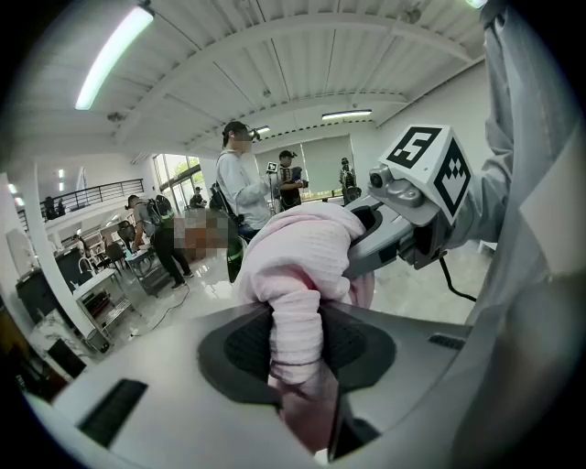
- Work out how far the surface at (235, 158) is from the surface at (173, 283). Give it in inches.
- 101.1 in
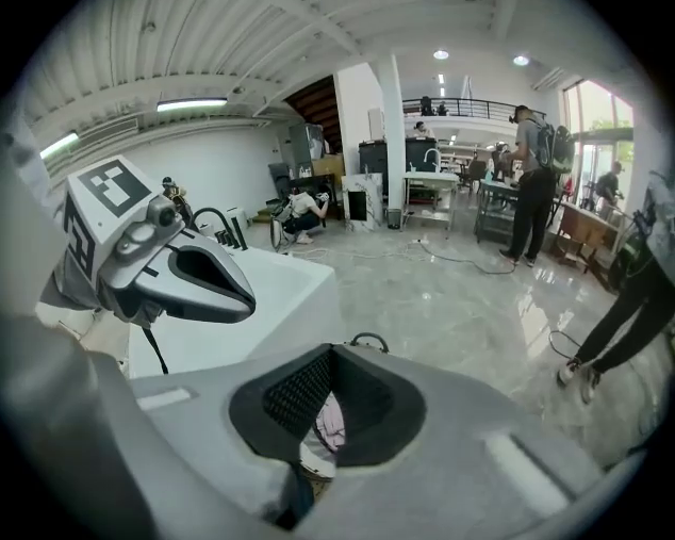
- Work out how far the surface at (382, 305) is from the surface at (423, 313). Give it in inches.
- 11.6 in
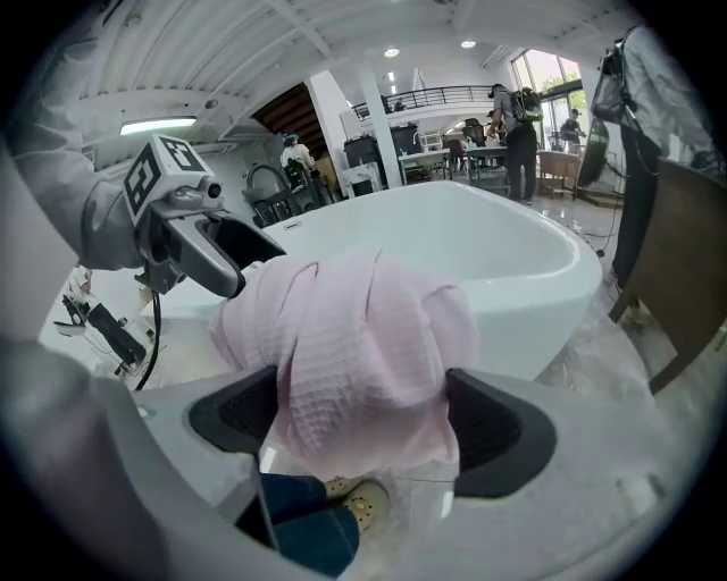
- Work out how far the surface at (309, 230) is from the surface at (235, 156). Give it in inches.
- 192.3 in
